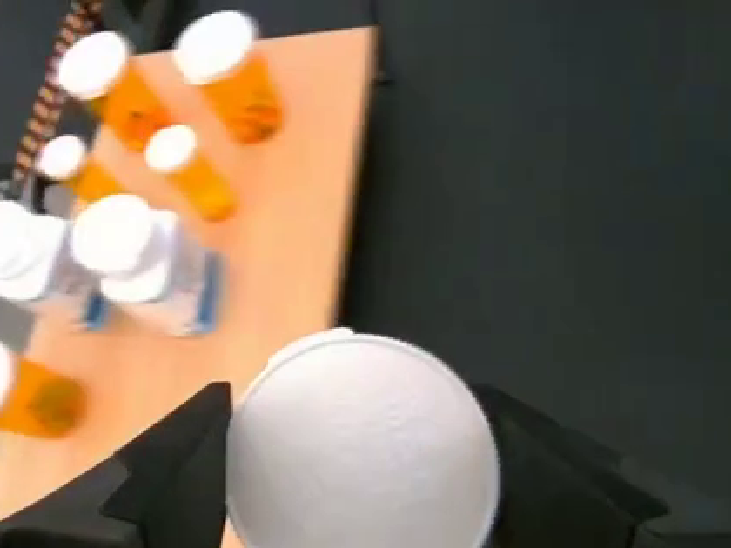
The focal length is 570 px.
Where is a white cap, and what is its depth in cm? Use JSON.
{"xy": [361, 470], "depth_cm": 8.9}
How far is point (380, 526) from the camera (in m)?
0.09
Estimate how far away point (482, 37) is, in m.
0.40
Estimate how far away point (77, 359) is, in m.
0.35
